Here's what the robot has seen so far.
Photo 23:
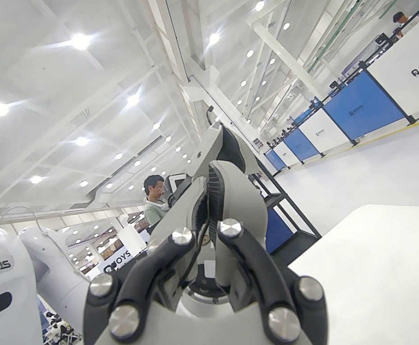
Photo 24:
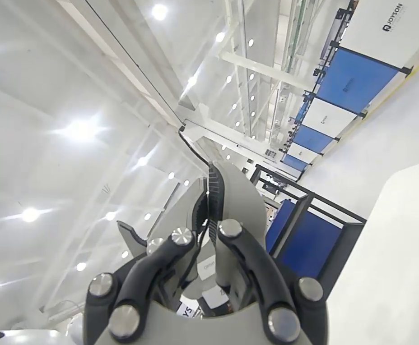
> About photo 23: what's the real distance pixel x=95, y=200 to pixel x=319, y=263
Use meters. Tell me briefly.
The estimated distance from pixel x=319, y=263 to pixel x=95, y=200 is 6.69 metres.
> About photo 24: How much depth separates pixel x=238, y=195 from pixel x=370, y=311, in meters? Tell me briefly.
Pixel x=370, y=311 is farther from the camera than pixel x=238, y=195 by 0.33 metres.
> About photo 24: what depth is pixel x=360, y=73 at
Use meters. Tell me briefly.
Looking through the camera, pixel x=360, y=73 is about 3.39 metres away.
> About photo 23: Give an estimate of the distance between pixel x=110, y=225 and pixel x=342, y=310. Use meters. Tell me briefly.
The distance from pixel x=110, y=225 to pixel x=342, y=310 is 6.71 metres.
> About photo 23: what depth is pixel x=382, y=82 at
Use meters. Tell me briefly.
The z-distance from the camera to pixel x=382, y=82 is 3.22 metres.
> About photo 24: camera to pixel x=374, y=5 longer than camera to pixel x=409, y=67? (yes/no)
no
